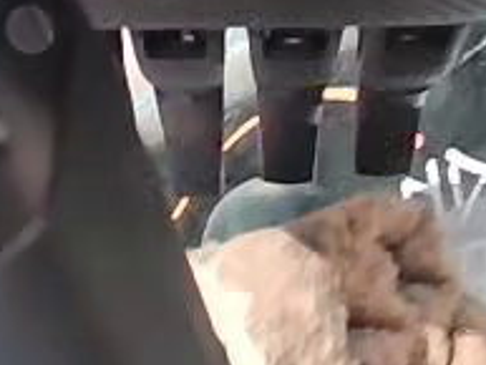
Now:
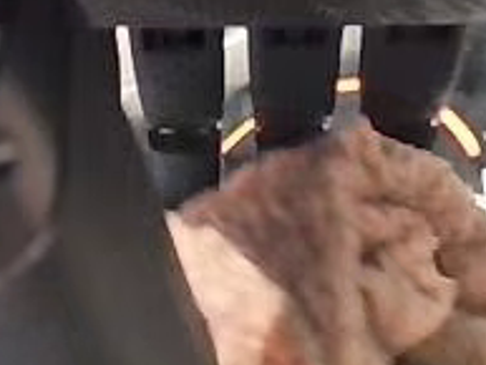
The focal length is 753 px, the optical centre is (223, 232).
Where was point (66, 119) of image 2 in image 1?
on the gripper
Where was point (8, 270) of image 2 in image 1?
on the gripper
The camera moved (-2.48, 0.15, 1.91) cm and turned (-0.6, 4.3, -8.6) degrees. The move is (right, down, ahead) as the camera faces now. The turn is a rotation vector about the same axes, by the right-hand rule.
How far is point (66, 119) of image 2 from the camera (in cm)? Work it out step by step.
In image 1: it moves with the camera, so can't triangulate
Depth by eye ≈ 5.1 cm
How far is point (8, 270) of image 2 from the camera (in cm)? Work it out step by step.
In image 1: it moves with the camera, so can't triangulate
Depth by eye ≈ 4.8 cm
